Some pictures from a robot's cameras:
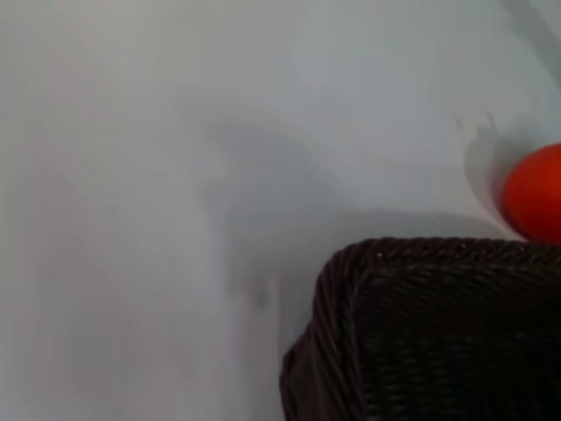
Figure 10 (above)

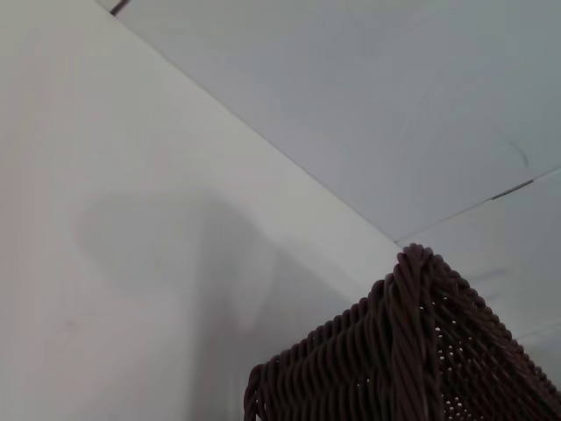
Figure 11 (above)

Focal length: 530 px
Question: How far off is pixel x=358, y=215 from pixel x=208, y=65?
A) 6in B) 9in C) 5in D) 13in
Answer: B

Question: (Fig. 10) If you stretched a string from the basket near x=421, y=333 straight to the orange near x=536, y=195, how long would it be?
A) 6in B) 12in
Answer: A

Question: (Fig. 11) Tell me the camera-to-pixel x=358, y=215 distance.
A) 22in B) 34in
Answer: A

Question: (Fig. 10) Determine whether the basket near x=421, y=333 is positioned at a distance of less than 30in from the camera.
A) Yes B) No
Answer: A

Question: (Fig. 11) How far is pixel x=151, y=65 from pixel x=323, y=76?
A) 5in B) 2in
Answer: A

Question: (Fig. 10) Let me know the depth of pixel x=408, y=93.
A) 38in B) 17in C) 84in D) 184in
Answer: B

